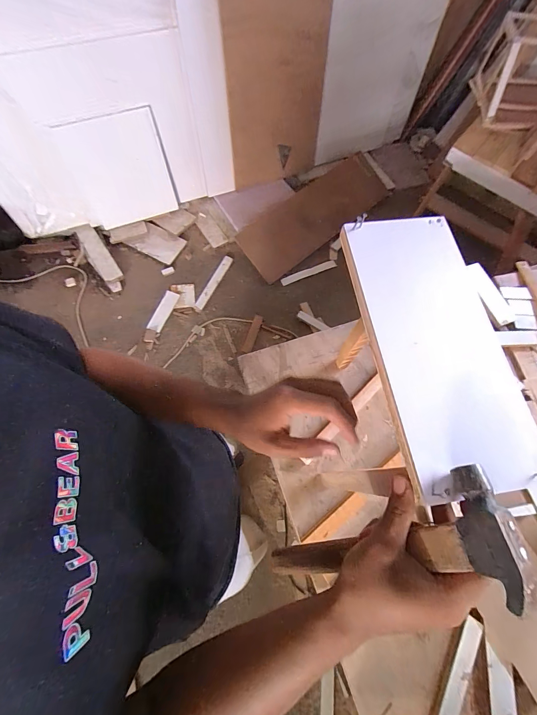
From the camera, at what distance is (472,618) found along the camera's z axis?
0.611 m

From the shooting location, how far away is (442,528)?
0.244 m

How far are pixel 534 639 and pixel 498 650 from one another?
79 millimetres

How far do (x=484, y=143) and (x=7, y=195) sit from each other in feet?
7.562

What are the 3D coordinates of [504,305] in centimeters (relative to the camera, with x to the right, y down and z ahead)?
(65.5, -14.5, 86.6)

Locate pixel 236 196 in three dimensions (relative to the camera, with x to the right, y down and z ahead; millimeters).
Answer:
(-190, -952, 1840)

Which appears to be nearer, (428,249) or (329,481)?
(428,249)

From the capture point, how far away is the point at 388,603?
0.807 ft

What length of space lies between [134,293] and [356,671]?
5.493ft

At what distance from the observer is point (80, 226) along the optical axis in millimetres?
1709

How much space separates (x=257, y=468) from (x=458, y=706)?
94.9 cm

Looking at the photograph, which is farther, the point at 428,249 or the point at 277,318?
the point at 277,318

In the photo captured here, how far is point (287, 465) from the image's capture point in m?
0.711

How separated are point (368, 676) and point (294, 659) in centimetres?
52.6

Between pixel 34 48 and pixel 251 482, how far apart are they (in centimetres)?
190.6

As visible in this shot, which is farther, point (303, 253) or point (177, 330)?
point (303, 253)

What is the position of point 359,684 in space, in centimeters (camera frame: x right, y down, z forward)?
(17.5, 63.3, 60.2)

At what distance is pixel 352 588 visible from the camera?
0.842ft

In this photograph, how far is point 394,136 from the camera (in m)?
2.095

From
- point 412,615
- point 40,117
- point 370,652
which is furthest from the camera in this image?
point 40,117

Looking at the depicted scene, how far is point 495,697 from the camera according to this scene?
0.563m

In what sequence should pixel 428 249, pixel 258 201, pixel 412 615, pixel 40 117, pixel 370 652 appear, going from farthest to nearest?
pixel 258 201 > pixel 40 117 > pixel 370 652 > pixel 428 249 > pixel 412 615

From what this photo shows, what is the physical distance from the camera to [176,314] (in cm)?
163.9
